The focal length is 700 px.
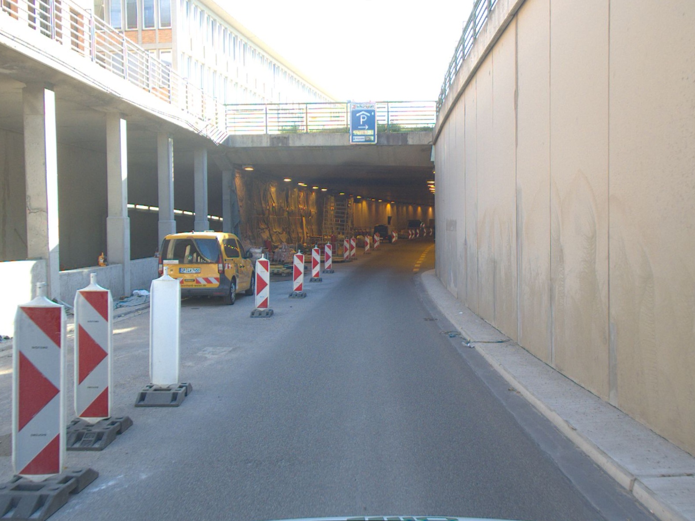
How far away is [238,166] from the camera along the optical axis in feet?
102

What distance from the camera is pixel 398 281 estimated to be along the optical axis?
1009 inches

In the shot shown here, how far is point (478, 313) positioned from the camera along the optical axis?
1490 centimetres

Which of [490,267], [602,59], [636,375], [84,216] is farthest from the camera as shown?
[84,216]

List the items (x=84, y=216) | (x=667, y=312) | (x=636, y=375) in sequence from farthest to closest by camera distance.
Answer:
(x=84, y=216)
(x=636, y=375)
(x=667, y=312)

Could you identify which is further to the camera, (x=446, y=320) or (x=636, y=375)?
(x=446, y=320)

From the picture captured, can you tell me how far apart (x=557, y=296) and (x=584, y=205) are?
1.49m

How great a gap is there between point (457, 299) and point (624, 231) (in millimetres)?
11918

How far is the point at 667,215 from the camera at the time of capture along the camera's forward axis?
5358 mm

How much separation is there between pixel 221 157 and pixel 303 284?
319 inches

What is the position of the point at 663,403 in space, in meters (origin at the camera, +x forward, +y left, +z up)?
(5.55, -2.52, -1.10)

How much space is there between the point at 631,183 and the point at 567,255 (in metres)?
2.05

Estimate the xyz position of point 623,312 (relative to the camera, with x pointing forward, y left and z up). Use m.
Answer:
(6.30, -2.51, -0.45)

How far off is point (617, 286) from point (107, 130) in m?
19.5

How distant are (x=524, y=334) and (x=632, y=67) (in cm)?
513

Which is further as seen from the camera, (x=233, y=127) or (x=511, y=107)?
(x=233, y=127)

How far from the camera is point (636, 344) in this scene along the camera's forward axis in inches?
238

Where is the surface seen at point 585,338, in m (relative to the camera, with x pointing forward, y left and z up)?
(7.39, -2.53, -0.79)

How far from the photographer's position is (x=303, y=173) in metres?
36.9

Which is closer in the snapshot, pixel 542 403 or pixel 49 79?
pixel 542 403

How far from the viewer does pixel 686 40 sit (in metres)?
5.03

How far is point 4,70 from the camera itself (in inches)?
521

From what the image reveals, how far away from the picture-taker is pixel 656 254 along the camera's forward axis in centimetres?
559
